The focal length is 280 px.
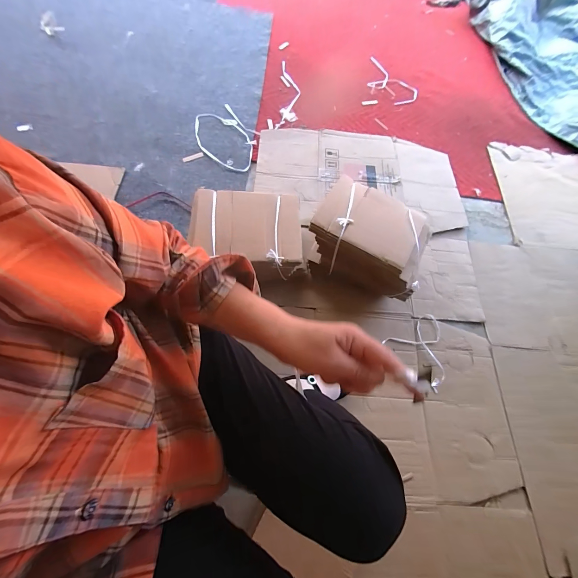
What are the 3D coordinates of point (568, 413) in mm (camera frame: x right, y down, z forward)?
(748, 333, 757)

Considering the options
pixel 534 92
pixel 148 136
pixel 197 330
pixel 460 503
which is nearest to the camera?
pixel 197 330

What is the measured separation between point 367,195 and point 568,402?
2.577 feet

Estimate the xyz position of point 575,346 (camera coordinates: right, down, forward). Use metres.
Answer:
(0.840, 0.169, 0.827)

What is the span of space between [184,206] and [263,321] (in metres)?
0.76

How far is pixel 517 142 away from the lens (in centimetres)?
114.5

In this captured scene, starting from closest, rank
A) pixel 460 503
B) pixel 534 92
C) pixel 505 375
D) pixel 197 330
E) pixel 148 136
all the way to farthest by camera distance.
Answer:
1. pixel 197 330
2. pixel 460 503
3. pixel 505 375
4. pixel 148 136
5. pixel 534 92

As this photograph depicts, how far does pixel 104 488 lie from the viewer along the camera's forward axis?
0.23 metres

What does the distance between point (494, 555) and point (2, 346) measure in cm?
93.3

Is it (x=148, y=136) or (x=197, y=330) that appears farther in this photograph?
(x=148, y=136)

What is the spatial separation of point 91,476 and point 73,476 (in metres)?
0.02

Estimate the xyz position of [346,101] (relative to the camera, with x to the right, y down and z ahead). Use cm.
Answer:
(23.8, -78.0, 117.6)

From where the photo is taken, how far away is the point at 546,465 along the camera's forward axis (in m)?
0.70

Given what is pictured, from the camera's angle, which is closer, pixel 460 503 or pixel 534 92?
pixel 460 503

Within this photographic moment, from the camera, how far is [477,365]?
79.0 centimetres

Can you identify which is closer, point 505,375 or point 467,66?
point 505,375

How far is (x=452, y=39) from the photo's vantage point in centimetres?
139.5

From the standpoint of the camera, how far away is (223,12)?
1.35m

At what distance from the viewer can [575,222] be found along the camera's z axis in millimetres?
1013

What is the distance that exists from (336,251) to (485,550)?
74.6 cm

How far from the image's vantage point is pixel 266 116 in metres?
1.12

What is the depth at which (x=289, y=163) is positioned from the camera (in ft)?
3.33

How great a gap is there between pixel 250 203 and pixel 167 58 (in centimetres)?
101.1
